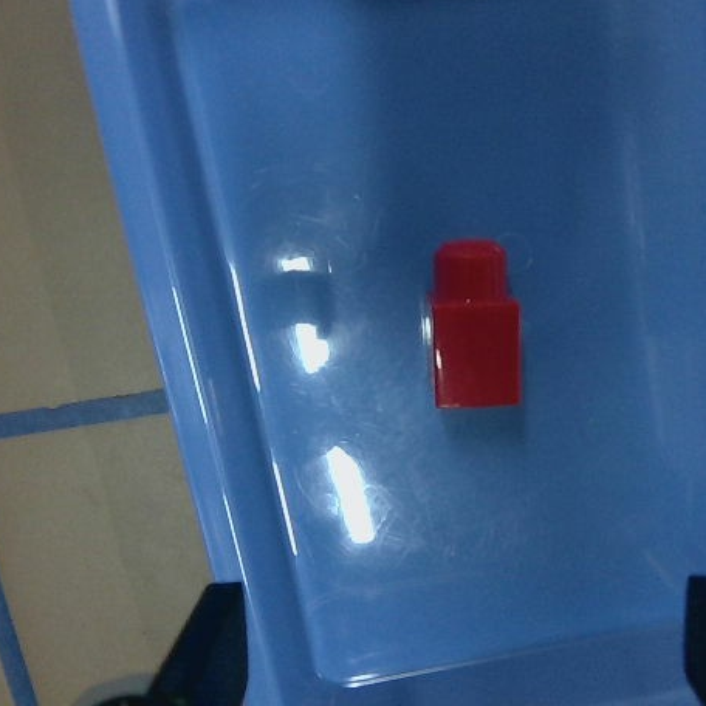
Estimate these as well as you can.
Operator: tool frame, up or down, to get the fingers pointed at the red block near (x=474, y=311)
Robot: Shift up.
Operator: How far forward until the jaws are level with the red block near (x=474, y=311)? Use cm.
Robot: 9.6 centimeters in the pointing direction.
